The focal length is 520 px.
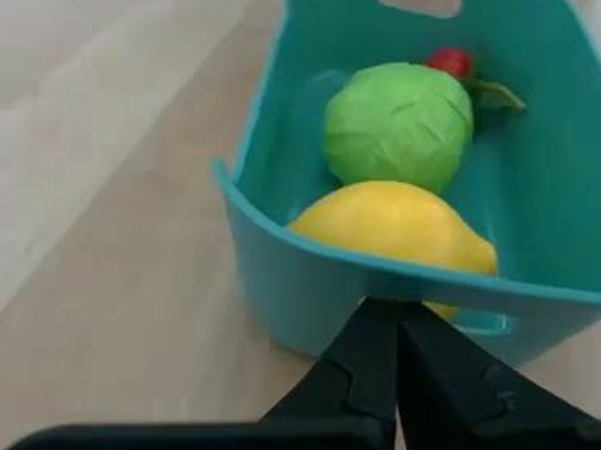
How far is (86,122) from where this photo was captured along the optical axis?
0.193 meters

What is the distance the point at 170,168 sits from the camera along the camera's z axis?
0.601ft

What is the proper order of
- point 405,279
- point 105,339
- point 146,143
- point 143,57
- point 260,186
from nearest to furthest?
point 405,279, point 105,339, point 260,186, point 146,143, point 143,57

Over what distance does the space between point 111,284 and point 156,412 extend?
4.1 centimetres

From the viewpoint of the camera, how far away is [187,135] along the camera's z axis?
0.641ft

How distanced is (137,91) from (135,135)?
0.026 metres

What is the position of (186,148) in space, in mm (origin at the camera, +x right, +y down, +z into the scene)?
(-41, -28, 191)

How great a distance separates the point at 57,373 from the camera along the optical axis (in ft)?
0.434

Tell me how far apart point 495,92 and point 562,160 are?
0.156 ft

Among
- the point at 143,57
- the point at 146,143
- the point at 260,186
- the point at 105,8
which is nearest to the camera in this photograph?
the point at 260,186

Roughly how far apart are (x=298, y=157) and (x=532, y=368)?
0.349 ft

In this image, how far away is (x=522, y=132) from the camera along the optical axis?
188 mm

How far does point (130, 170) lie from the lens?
0.180 meters

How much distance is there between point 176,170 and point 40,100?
6.1 centimetres

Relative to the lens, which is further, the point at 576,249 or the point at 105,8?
the point at 105,8

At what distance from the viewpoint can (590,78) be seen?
0.156 meters

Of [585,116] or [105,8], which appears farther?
[105,8]

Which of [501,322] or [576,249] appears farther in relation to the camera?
[576,249]

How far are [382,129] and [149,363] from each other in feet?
0.316

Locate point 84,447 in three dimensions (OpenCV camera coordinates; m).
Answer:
(-0.015, 0.016, 0.037)

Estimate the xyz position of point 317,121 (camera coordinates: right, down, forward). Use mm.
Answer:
(7, -41, 204)

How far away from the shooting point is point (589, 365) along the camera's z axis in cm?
15.0

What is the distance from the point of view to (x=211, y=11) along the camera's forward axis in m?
0.256
